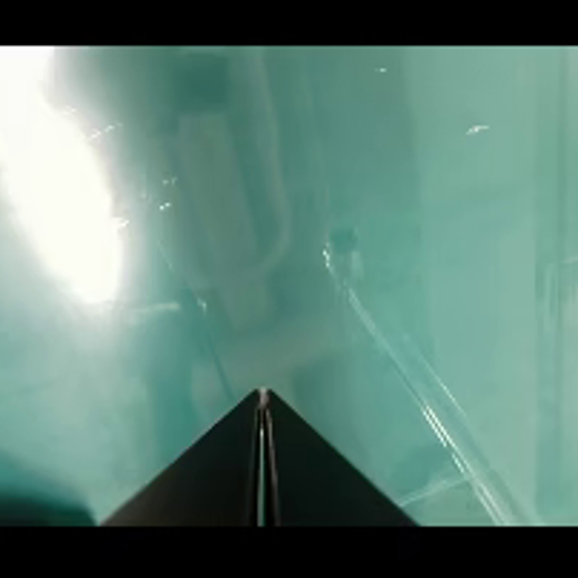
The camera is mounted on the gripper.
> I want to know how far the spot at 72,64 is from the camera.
I'd estimate 26.0 centimetres.
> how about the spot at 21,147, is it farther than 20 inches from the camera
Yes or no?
No
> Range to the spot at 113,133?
Roughly 27.6 centimetres from the viewpoint.
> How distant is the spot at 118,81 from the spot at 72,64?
Somewhere around 1.8 centimetres.
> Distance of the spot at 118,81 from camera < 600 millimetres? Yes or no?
Yes
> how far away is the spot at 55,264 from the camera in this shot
It's about 29.7 centimetres away.
